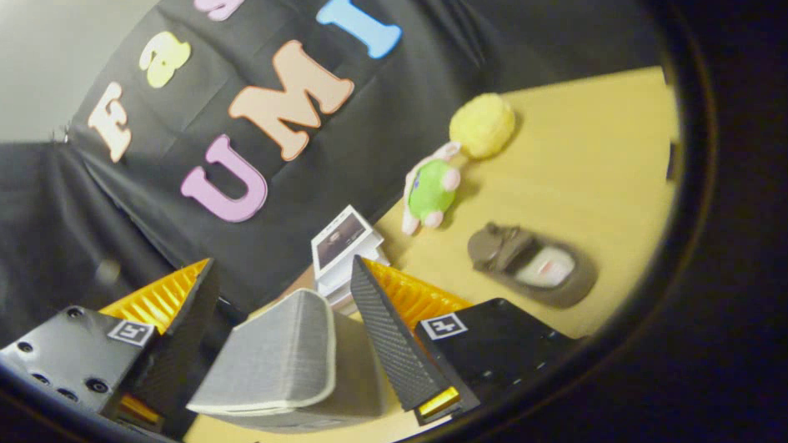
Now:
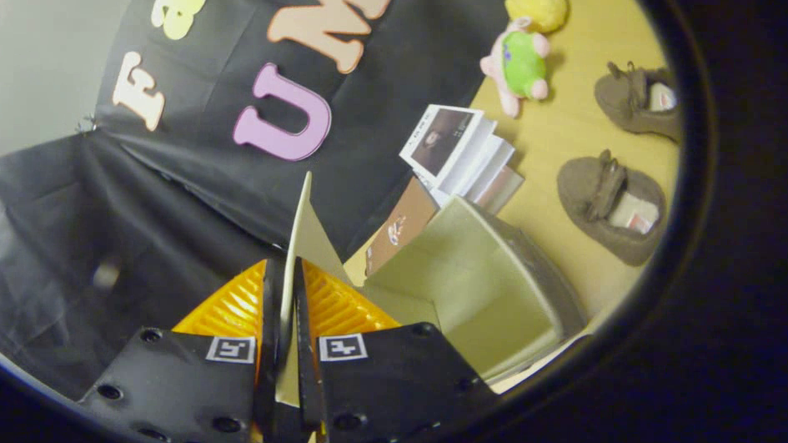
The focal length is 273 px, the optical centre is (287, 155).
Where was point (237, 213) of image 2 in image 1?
[166, 254]
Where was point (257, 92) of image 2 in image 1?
[208, 157]
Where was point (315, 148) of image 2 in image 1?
[248, 217]
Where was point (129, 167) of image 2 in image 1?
[87, 185]
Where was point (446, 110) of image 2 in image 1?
[354, 216]
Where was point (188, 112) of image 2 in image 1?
[148, 155]
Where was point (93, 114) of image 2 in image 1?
[68, 127]
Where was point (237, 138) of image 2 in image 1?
[183, 191]
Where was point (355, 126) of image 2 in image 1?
[289, 204]
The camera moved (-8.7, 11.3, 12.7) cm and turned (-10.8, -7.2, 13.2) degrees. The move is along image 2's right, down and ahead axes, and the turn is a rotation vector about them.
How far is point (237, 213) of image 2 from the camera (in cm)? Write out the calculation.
Same point in image 1: (166, 254)
Lens distortion: too large to triangulate
Depth ≈ 105.3 cm
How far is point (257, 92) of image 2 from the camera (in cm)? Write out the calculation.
Same point in image 1: (208, 157)
Lens distortion: too large to triangulate
Depth ≈ 93.0 cm
